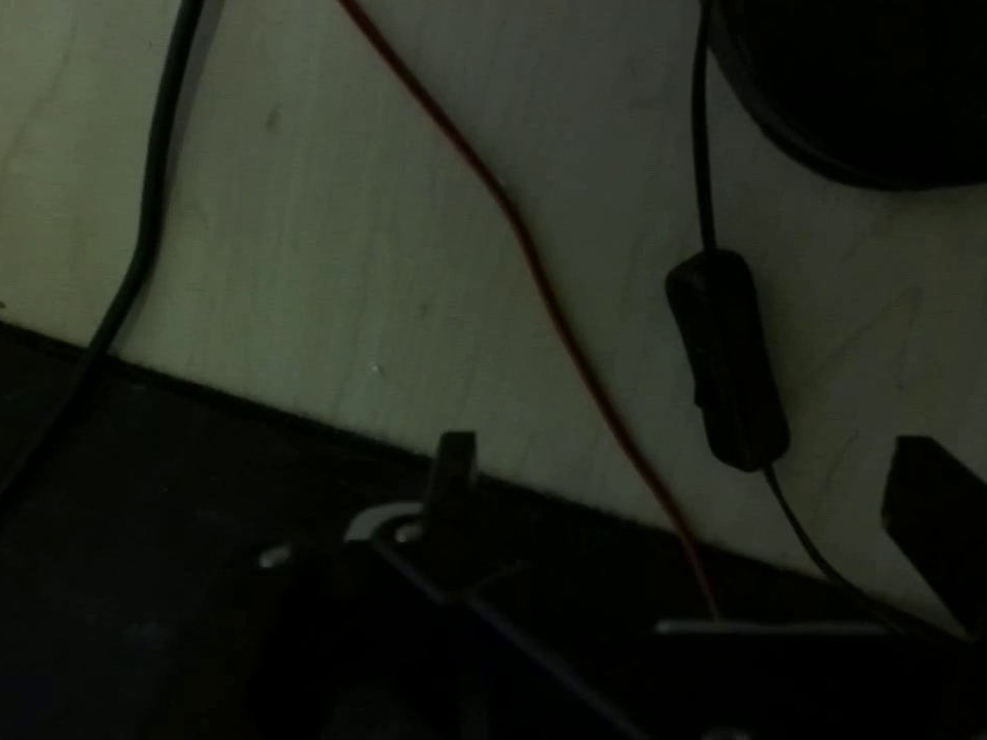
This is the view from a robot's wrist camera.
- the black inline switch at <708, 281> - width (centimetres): 1.9
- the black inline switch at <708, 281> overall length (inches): 2.4
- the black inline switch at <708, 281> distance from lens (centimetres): 18.5
